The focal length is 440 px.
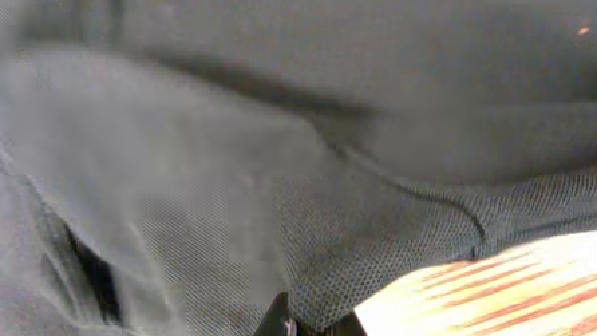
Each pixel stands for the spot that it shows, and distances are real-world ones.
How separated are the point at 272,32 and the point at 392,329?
0.544 feet

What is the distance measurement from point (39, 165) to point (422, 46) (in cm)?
18.6

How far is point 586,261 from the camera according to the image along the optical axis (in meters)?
0.238

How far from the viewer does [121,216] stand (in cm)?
19.4

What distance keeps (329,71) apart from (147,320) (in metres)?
0.141

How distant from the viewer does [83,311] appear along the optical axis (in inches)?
7.92

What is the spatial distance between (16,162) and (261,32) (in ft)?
0.403

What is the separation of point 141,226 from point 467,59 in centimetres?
17.5

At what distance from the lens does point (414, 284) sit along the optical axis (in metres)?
0.230

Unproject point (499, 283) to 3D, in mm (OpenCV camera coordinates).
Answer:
(111, 64, 236)

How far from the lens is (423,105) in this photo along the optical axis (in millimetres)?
214

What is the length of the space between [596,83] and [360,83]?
0.127 metres

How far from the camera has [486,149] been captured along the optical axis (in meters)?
0.214

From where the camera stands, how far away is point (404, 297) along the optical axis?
231mm

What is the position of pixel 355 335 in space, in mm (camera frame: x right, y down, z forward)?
(10, 28, 72)

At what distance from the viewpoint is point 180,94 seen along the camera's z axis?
0.653 ft

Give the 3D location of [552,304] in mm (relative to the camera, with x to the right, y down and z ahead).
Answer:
(144, 78, 240)

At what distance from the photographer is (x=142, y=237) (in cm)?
19.1
